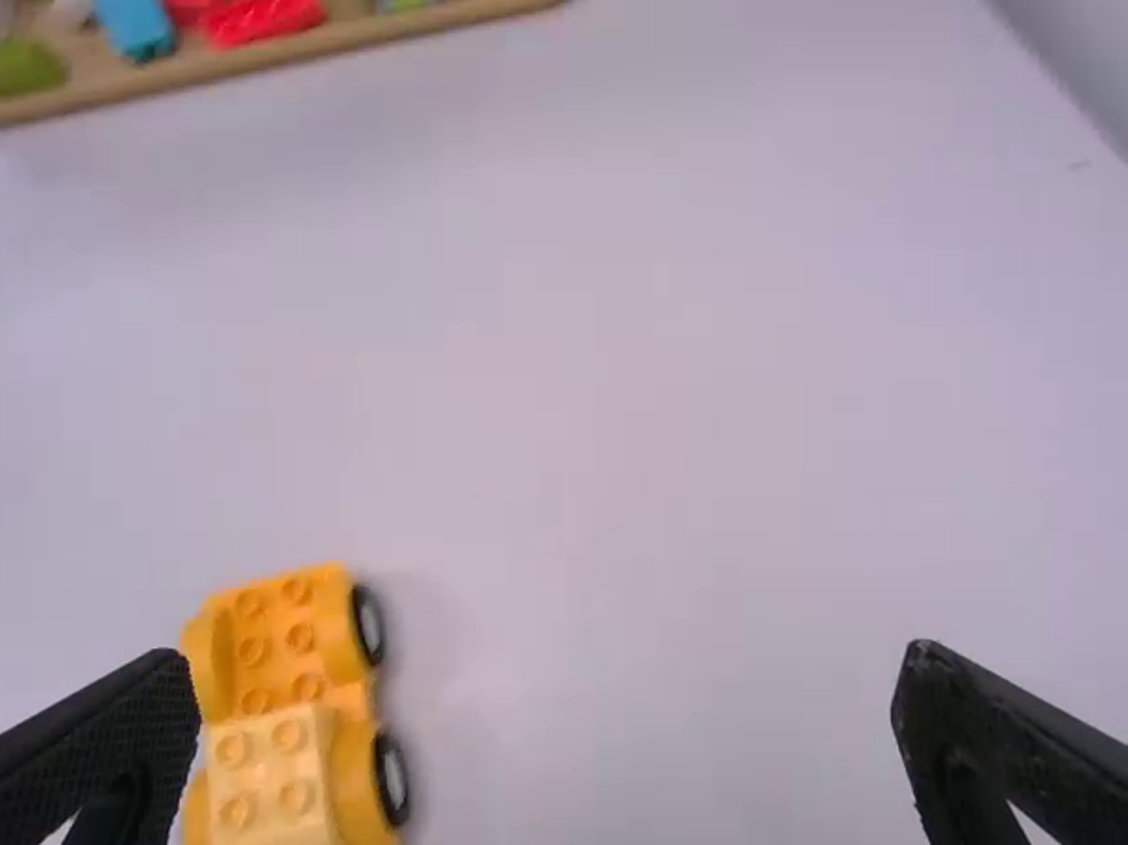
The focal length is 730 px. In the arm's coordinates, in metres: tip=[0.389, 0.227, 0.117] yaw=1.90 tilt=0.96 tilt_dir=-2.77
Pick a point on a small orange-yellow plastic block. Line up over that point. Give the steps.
Small orange-yellow plastic block: pixel (269, 771)
Spot straight below the gripper: (576, 766)
Offset right in the image ≈ -0.083 m
Offset up in the image ≈ -0.003 m
Image right, in the arm's axes = (cos(yaw), sin(yaw)) = (cos(1.90), sin(1.90)) = (-0.323, 0.946)
Image up, in the arm's axes = (-sin(yaw), cos(yaw)) = (-0.946, -0.323)
Move = offset right × image right + offset up × image up = -0.083 × (-0.323, 0.946) + (-0.003) × (-0.946, -0.323) = (0.030, -0.078) m
New position = tip + move = (0.389, 0.227) + (0.030, -0.078) = (0.419, 0.149) m
Length of the move = √(0.030² + (-0.078)²) = 0.084 m
Lined up before the move (within 0.02 m)? 0.084 ≥ 0.02, so no
